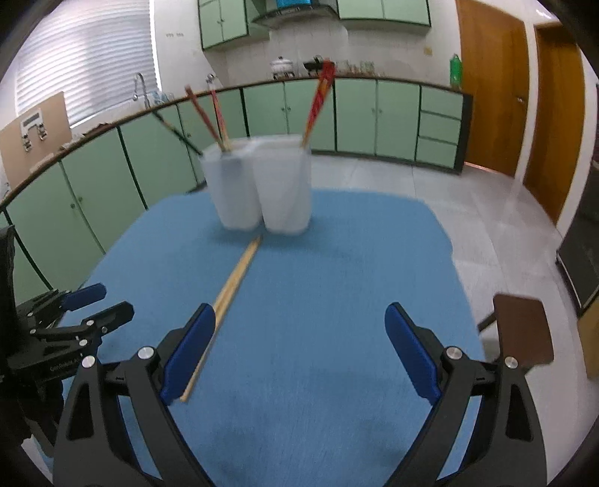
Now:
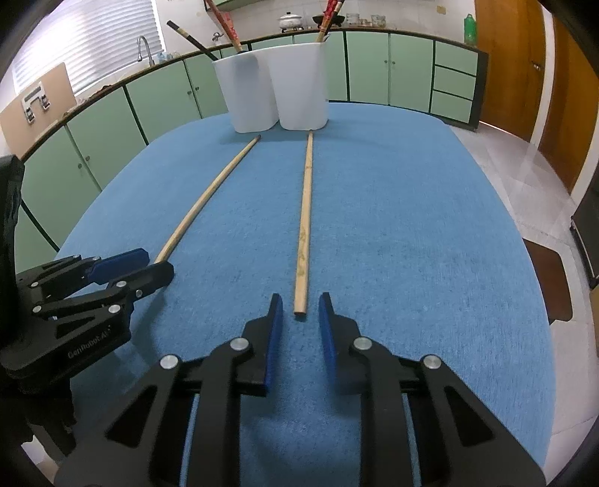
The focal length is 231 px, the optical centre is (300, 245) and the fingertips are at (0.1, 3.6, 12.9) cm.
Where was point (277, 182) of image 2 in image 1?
[263, 308]
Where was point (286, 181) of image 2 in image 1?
[270, 306]
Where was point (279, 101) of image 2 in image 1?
[263, 205]
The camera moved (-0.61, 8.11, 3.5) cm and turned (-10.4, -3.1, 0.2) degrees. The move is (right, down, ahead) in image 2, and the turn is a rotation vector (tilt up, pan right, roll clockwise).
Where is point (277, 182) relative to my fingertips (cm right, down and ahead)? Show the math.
In image 1: (263, 308)
Lens distortion: small
Without the rotation = (263, 308) rotated by (10.4, 3.1, -0.2) degrees = (277, 264)
Parallax in y = 264 - 182 = 82 px
Pixels from centre = 264 - 245 = 19 px
Depth = (focal length * move down - pixels from centre * move ahead) / parallax = (231 * 8.11 - 19 * 3.5) / 82 = (1873.41 - 66.5) / 82 = 1806.91 / 82 = 22.0 cm
Right of the camera ≈ -2.2 cm
Down from the camera ≈ -6.2 cm
From the fingertips = (right, down, depth) - fingertips = (-2.2, -6.2, 22.0) - (0.1, 3.6, 12.9) = (-2.3, -9.8, 9.1) cm
If I closed now, would that point be between the fingertips? no
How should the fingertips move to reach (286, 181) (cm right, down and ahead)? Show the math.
In image 1: (270, 306)
Lens distortion: small
Without the rotation = (270, 306) rotated by (10.4, 3.1, -0.2) degrees = (284, 263)
Parallax in y = 263 - 181 = 82 px
Pixels from centre = 263 - 245 = 18 px
Depth = (focal length * move down - pixels from centre * move ahead) / parallax = (231 * 8.11 - 18 * 3.5) / 82 = (1873.41 - 63) / 82 = 1810.41 / 82 = 22.1 cm
Right of the camera ≈ -1.4 cm
Down from the camera ≈ -6.4 cm
From the fingertips = (right, down, depth) - fingertips = (-1.4, -6.4, 22.1) - (0.1, 3.6, 12.9) = (-1.5, -10.0, 9.2) cm
If I closed now, would that point be between the fingertips? no
